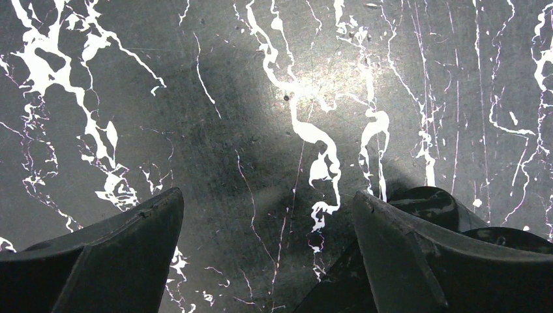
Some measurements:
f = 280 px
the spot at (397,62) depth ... 7.2 in.
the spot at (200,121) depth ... 7.2 in.
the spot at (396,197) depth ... 8.0 in.
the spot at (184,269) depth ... 8.0 in.
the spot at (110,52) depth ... 6.7 in.
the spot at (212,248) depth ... 7.9 in.
